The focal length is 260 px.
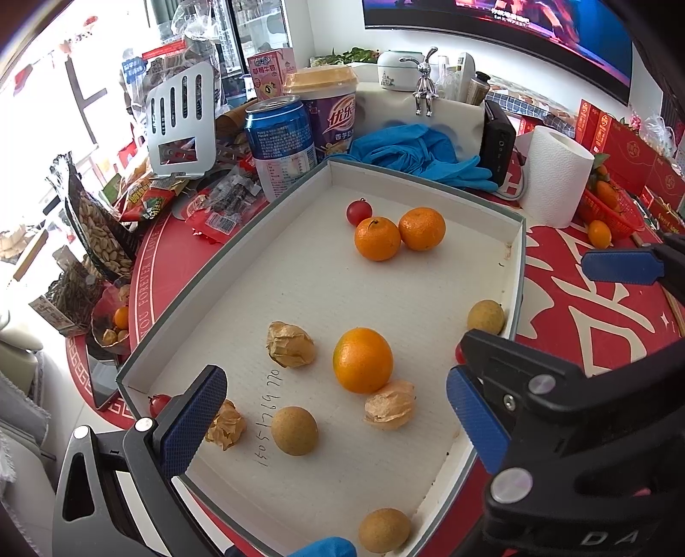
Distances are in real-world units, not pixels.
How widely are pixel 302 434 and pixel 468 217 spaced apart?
222 millimetres

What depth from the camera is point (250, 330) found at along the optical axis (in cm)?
18.3

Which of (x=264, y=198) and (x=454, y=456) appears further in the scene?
(x=264, y=198)

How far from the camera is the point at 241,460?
0.129 m

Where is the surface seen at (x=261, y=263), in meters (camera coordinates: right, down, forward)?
(-0.064, -0.024, 0.219)

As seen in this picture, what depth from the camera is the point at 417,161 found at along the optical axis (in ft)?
0.818

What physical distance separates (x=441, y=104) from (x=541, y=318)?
9.27 inches

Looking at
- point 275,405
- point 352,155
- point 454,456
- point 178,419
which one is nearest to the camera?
point 178,419

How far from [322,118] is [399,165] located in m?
0.095

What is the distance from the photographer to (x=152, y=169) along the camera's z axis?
30.6 cm

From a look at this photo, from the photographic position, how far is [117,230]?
10.10 inches

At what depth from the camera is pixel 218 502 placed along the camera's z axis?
96mm

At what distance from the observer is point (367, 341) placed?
5.38 inches

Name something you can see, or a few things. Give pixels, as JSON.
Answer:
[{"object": "white tray", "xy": [428, 180]}]

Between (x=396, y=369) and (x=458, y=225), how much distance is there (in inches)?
6.06

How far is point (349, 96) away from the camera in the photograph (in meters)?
0.218

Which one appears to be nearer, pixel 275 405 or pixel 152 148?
pixel 275 405

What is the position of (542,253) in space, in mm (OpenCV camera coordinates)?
(206, -39, 201)
